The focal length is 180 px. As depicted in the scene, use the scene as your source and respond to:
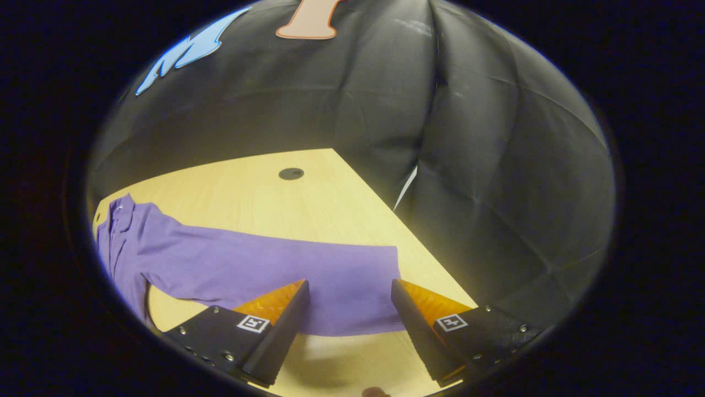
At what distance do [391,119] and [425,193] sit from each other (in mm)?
296

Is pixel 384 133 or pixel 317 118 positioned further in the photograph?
pixel 384 133

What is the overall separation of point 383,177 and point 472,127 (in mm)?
366

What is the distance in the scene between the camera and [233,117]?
31.1 centimetres

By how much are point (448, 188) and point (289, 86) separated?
55.5 cm

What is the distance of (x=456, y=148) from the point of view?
1.487ft

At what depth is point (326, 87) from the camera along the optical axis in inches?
14.03

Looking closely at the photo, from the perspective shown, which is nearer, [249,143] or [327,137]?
[249,143]

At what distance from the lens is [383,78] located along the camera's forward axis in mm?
381

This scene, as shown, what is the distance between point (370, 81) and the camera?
0.38m

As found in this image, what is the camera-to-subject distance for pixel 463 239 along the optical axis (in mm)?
474

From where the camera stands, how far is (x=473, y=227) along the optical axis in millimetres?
451

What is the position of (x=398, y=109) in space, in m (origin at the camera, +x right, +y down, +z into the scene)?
(0.139, -0.327, 0.462)

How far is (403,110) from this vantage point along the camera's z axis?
469 millimetres

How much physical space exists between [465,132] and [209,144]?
722 millimetres

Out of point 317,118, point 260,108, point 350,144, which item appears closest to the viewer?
point 260,108

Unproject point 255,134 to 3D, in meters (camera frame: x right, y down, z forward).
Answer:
(-0.251, -0.199, 0.374)

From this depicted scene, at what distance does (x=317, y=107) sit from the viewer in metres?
0.39

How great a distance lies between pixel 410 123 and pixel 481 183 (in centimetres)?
31.2

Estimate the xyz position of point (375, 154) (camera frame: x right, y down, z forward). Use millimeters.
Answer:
(73, -179, 548)

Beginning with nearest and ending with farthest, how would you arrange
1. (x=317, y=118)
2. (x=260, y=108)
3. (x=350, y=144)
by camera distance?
(x=260, y=108)
(x=317, y=118)
(x=350, y=144)

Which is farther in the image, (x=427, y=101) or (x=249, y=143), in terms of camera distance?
(x=427, y=101)

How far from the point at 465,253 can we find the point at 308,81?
722 mm
